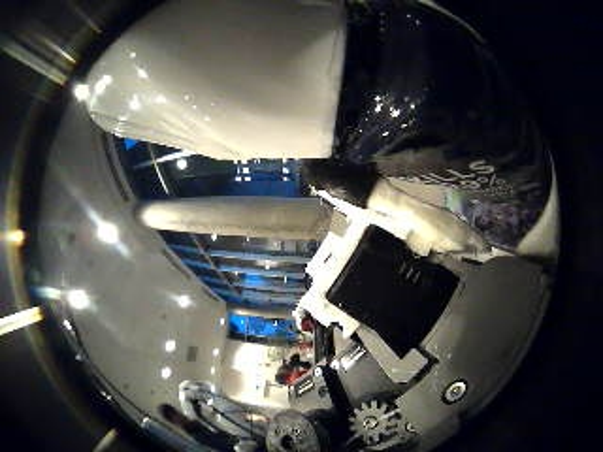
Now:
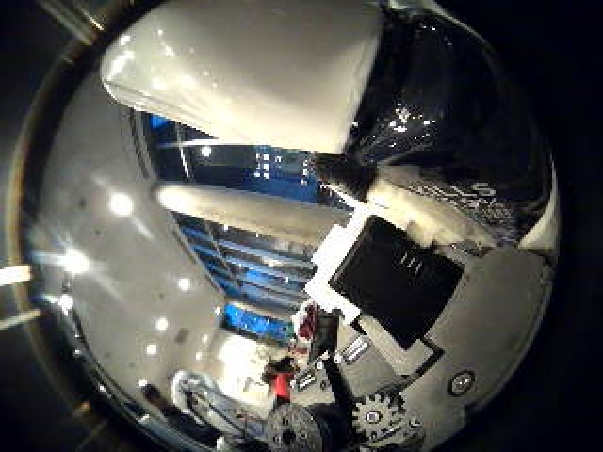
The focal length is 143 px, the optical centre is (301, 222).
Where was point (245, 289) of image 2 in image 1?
[246, 295]
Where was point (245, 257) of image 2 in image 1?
[239, 263]
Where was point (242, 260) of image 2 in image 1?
[236, 267]
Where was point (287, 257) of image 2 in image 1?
[281, 255]
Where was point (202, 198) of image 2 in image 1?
[185, 212]
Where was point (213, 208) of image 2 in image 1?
[198, 219]
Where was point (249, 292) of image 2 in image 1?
[250, 298]
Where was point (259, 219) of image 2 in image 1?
[246, 223]
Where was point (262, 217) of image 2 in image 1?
[250, 220]
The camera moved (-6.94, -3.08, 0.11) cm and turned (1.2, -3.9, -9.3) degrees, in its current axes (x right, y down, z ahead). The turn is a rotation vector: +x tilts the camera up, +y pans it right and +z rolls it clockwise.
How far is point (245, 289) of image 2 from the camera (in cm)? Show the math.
In image 1: (246, 295)
Lens distortion: too large to triangulate
Depth by eye ≈ 528.2 cm
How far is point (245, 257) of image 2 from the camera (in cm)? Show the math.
In image 1: (239, 263)
Lens distortion: small
Without the rotation = (239, 263) rotated by (-1.2, 3.9, 9.3) degrees = (244, 255)
Shift in y = 255 - 257 = -2 px, too small to triangulate
Depth by eye ≈ 395.7 cm
